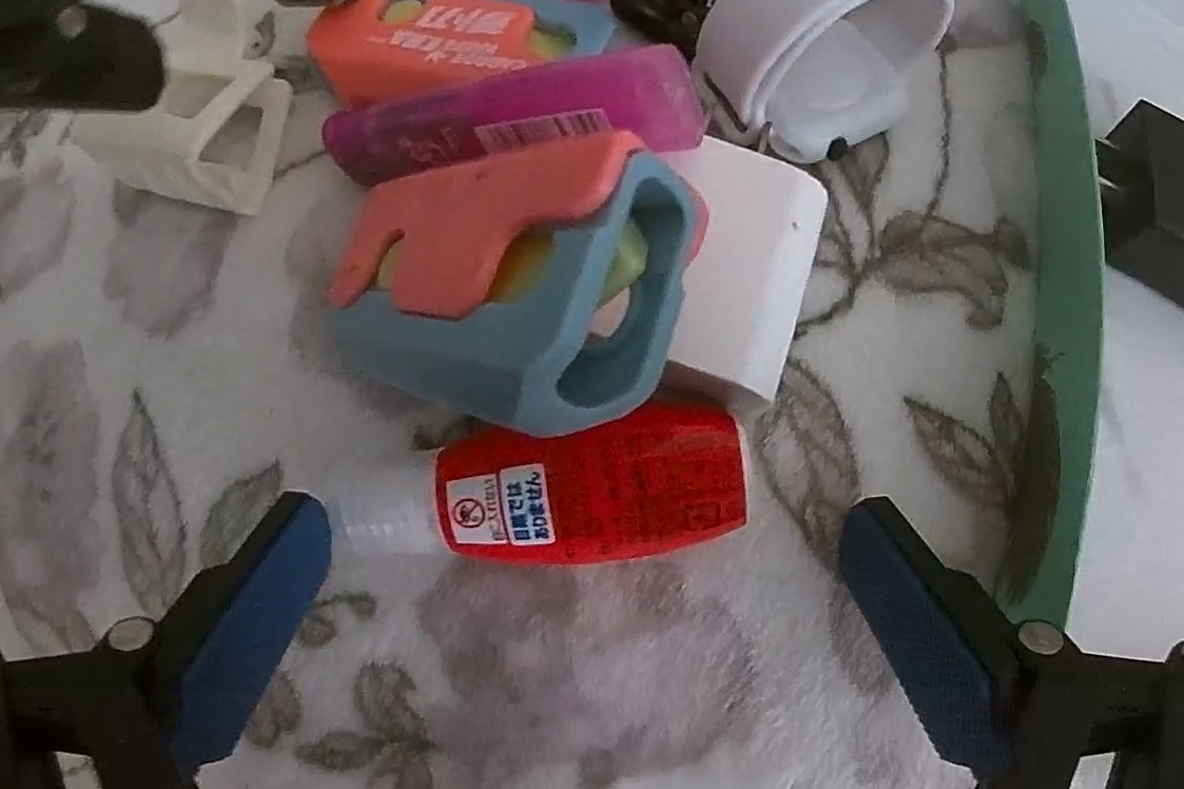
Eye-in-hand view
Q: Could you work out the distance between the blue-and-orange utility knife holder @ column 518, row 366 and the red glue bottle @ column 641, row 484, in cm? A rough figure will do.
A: about 4cm
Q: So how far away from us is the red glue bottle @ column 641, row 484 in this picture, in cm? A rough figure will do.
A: about 10cm
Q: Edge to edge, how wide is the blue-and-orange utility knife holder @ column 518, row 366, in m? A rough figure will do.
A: about 0.04m
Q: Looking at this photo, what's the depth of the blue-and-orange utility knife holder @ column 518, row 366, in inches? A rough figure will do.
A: about 3in
